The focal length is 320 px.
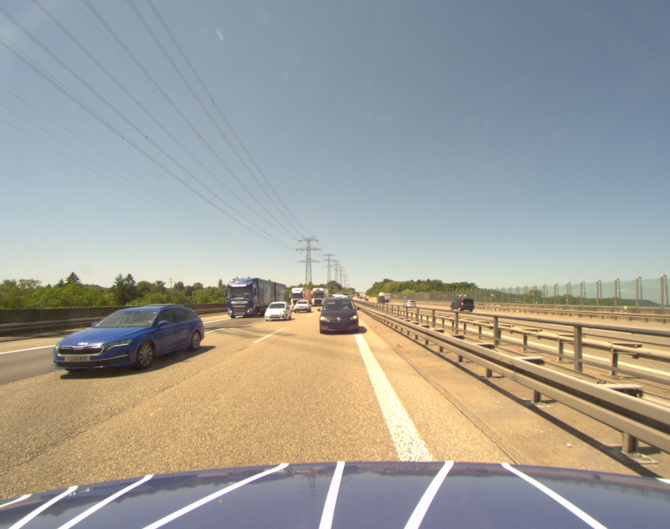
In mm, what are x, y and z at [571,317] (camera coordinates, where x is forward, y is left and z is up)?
(30949, -23413, -5240)

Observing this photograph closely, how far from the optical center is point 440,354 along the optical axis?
7.55 meters

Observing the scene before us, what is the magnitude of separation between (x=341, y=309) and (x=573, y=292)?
97.8 feet

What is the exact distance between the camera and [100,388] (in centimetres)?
631

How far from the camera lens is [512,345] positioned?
9929 millimetres

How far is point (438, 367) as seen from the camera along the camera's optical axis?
695 centimetres

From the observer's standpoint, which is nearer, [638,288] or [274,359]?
[274,359]

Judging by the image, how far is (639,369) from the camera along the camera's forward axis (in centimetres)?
504

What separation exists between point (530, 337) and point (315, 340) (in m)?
7.73

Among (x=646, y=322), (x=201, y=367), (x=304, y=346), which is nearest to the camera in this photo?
(x=201, y=367)

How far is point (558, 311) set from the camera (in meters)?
32.9

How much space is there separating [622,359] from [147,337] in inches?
377

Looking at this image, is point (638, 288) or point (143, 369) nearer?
point (143, 369)

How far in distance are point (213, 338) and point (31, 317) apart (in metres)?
11.0

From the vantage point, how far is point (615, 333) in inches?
625

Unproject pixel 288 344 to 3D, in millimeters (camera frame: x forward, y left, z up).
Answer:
(11868, 1787, -3030)

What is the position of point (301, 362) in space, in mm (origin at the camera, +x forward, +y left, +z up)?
(8312, 888, -2609)

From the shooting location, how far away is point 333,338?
13222mm

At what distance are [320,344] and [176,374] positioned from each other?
5.21 meters

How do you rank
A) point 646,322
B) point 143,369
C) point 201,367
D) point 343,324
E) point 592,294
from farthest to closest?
point 592,294, point 646,322, point 343,324, point 201,367, point 143,369

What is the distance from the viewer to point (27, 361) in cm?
985

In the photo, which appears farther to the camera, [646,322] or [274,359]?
[646,322]

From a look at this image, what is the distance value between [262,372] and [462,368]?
444 centimetres
